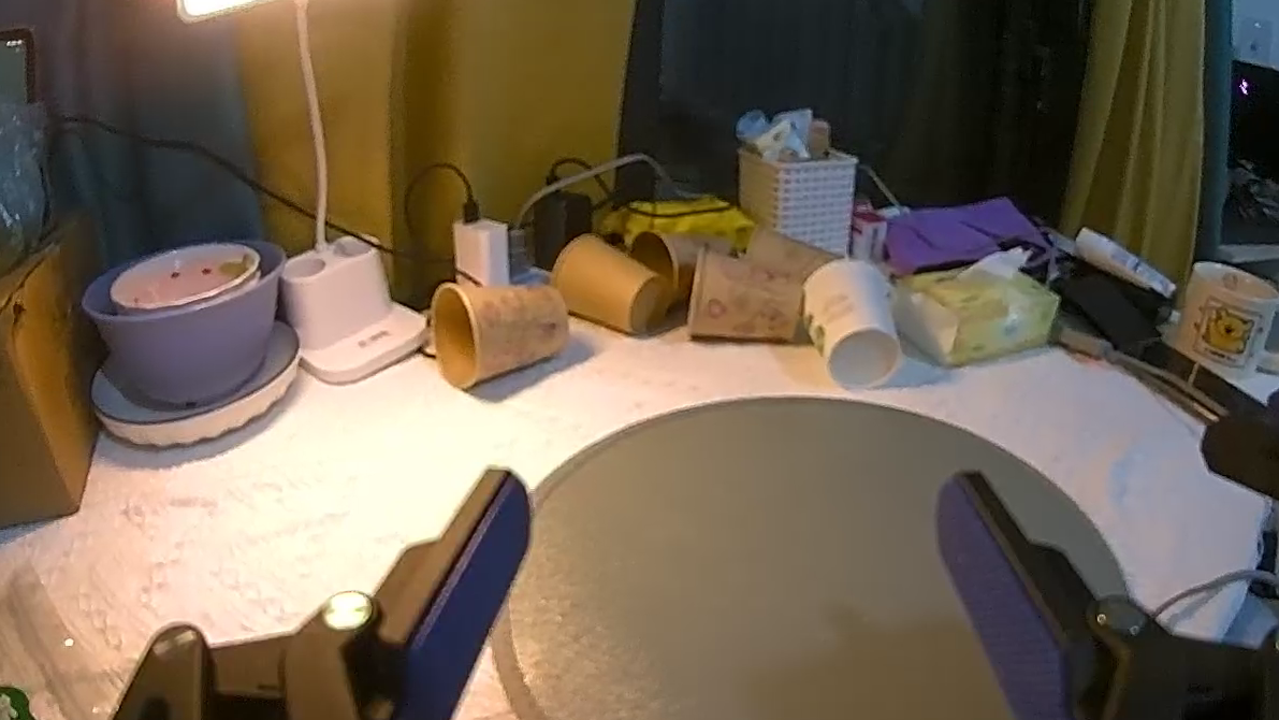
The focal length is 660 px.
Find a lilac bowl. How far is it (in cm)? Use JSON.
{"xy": [180, 357], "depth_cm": 31.0}
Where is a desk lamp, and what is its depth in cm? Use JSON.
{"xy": [342, 308], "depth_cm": 44.7}
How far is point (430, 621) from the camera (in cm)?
7.4
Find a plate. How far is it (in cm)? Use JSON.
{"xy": [216, 415], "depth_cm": 31.4}
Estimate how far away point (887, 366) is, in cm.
46.0
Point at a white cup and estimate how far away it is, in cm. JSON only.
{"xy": [848, 299], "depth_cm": 47.0}
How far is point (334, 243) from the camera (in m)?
0.461
